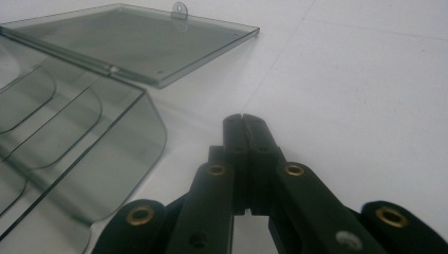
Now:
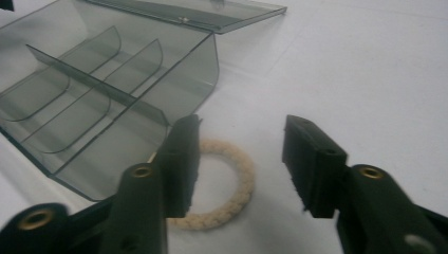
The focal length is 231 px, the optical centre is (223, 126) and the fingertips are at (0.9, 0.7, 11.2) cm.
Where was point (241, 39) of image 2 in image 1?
[203, 74]
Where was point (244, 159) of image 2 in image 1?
out of view
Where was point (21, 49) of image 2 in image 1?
out of view
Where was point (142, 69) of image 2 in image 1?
[78, 121]
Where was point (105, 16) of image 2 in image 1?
[30, 53]
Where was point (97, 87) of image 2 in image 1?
[10, 158]
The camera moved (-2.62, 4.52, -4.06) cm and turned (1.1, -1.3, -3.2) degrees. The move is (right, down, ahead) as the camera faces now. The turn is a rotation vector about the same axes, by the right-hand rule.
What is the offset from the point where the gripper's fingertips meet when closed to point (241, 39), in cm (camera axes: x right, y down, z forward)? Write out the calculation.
Match in image 1: (203, 74)
Lens distortion: small
Corrected for the turn = (203, 74) rotated by (-1.1, 1.3, 3.2) degrees = (211, 78)
Disparity in y = 78 - 39 = 39 px
Pixels from centre = 78 - 126 = -48 px
Depth = (focal length * move down - pixels from centre * move ahead) / disparity = (231 * 4.52 - (-48) * (-4.06)) / 39 = (1044.12 - 194.88) / 39 = 849.24 / 39 = 21.8 cm
Right of the camera = (x - centre x) * depth / focal length = (241 - 223) * 21.8 / 231 = 1.7 cm
Down from the camera = (y - centre y) * depth / focal length = (39 - 126) * 21.8 / 231 = -8.2 cm
From the fingertips = (right, down, depth) - fingertips = (1.7, -8.2, 21.8) - (0.9, 0.7, 11.2) = (0.8, -8.9, 10.6) cm
If I closed now, would that point be between the fingertips? no
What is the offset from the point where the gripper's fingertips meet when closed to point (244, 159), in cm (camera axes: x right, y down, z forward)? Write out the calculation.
Match in image 1: out of view, so can't triangulate
Depth ≈ 13.2 cm
Right of the camera = (x - centre x) * depth / focal length = (244 - 223) * 13.2 / 231 = 1.2 cm
Down from the camera = (y - centre y) * depth / focal length = (159 - 126) * 13.2 / 231 = 1.9 cm
From the fingertips = (right, down, depth) - fingertips = (1.2, 1.9, 13.2) - (0.9, 0.7, 11.2) = (0.3, 1.2, 2.0) cm
If I closed now, would that point be between the fingertips? maybe
